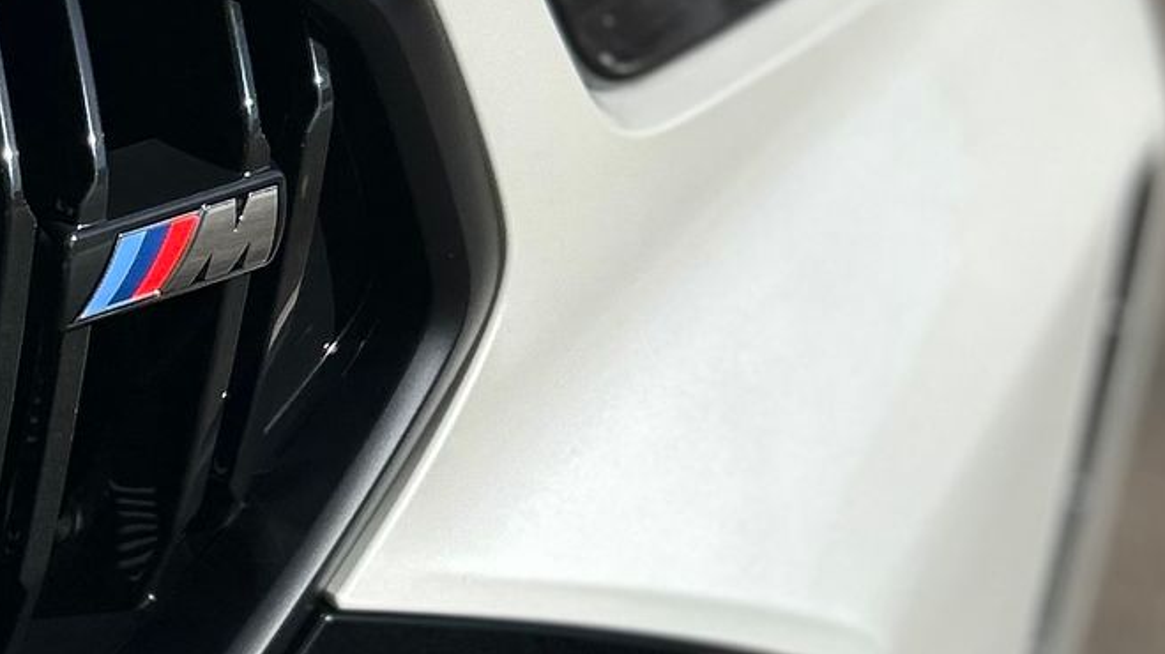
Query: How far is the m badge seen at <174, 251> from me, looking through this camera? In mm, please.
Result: Approx. 1870 mm
